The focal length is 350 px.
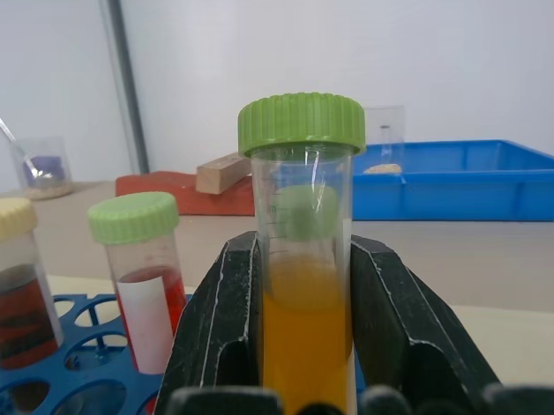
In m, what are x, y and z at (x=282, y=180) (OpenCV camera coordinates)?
(0.001, -0.006, 0.080)

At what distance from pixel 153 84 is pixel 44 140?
0.998 feet

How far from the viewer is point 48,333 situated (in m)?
0.16

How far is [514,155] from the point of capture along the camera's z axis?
1.516 feet

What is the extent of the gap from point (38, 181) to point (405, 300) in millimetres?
757

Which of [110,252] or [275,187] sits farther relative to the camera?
[110,252]

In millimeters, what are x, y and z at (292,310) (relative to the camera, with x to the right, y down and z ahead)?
(4, 24, 80)

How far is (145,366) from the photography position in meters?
0.14

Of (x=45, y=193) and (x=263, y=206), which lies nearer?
(x=263, y=206)

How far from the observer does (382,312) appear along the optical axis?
65mm

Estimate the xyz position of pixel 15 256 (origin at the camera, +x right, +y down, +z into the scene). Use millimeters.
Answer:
(-115, 22, 149)

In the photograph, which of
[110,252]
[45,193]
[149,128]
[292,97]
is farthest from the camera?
[149,128]

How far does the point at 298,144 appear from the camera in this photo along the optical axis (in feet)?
0.25

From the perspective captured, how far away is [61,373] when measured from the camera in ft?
0.49

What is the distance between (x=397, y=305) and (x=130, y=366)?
0.13 metres

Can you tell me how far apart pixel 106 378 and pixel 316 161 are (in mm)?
133

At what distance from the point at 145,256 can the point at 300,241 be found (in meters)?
0.08

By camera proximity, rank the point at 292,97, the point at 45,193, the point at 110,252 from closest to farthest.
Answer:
1. the point at 292,97
2. the point at 110,252
3. the point at 45,193

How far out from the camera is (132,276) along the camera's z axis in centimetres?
13.4

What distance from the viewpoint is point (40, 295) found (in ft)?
0.53

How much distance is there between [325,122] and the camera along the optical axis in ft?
0.25

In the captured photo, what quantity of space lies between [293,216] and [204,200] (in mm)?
395
